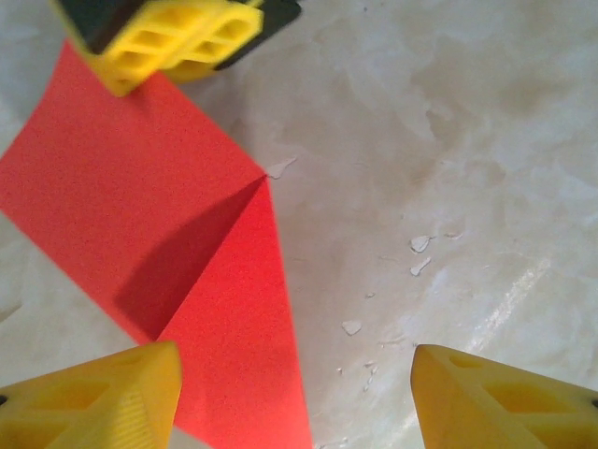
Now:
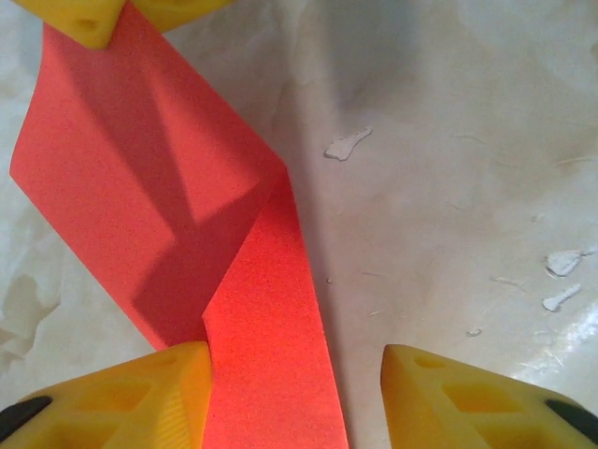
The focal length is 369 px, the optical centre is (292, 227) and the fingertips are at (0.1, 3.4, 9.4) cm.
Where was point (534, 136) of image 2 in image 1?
[399, 164]
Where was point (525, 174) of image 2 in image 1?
[395, 188]
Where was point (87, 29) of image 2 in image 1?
[121, 84]
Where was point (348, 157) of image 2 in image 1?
[280, 176]
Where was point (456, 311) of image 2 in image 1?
[358, 281]
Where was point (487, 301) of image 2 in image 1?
[377, 272]
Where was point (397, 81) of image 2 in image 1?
[312, 125]
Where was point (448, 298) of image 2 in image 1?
[352, 273]
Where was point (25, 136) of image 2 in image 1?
[15, 153]
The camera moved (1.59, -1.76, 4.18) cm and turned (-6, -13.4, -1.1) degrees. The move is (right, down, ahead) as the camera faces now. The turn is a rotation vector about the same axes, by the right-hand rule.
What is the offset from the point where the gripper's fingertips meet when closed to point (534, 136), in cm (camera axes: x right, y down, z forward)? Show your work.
Same point in image 1: (399, 164)
Lens distortion: small, but the parallax is too slight for a reliable depth
Depth by eye ≈ 10.5 cm
Right of the camera = (x − centre x) × depth / focal length = (534 − 292) × 10.5 / 369 = 6.9 cm
Down from the camera = (y − centre y) × depth / focal length = (136 − 227) × 10.5 / 369 = -2.6 cm
Offset = (right, down, depth) − fingertips = (6.9, -2.6, 10.5) − (0.1, 3.4, 9.4) = (6.8, -6.0, 1.1) cm
Between the fingers? no
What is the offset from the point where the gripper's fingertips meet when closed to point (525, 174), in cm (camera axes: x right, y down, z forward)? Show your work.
Same point in image 1: (395, 188)
Lens distortion: small
With the camera's turn undone = (395, 188) rotated by (6, 13.4, 1.1) degrees = (501, 145)
Parallax in y = 145 − 174 = -29 px
Pixels from centre = 145 − 227 = -82 px
Depth = (focal length × move down − pixels from centre × move ahead) / parallax = (369 × (-1.76) − (-82) × 4.18) / (-29) = (-649.44 − (-342.76)) / (-29) = -306.68 / (-29) = 10.6 cm
Right of the camera = (x − centre x) × depth / focal length = (525 − 292) × 10.6 / 369 = 6.7 cm
Down from the camera = (y − centre y) × depth / focal length = (174 − 227) × 10.6 / 369 = -1.5 cm
Offset = (right, down, depth) − fingertips = (6.7, -1.5, 10.6) − (0.1, 3.4, 9.4) = (6.6, -4.9, 1.2) cm
Between the fingers? no
